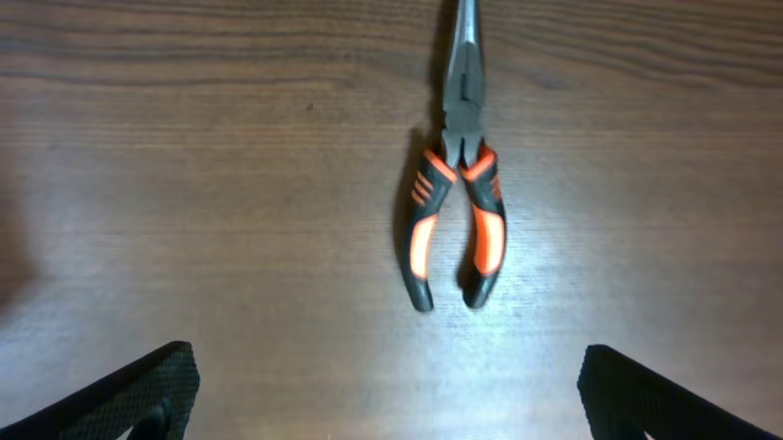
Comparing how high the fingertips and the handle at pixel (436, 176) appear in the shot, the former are lower.
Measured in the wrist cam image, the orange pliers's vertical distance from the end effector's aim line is 2.3 cm up.
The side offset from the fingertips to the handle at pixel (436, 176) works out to 2.1 cm to the right.
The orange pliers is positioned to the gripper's right.
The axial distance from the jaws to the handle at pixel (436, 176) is 10.2 cm.
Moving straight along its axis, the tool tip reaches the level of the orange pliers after 10.7 cm.
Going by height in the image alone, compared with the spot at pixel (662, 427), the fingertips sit higher.
